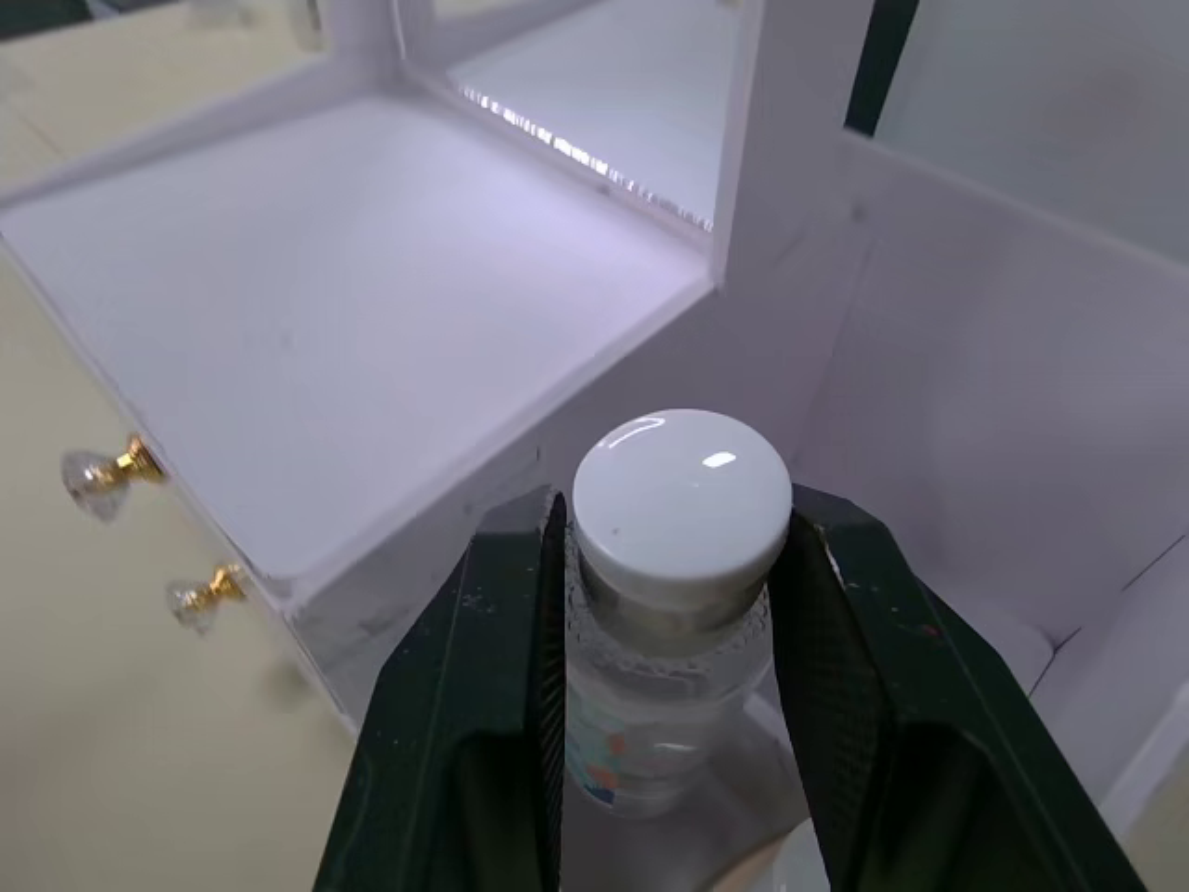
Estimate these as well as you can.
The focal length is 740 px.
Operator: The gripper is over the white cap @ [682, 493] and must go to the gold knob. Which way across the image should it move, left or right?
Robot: left
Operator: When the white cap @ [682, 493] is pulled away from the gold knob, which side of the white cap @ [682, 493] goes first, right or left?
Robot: right
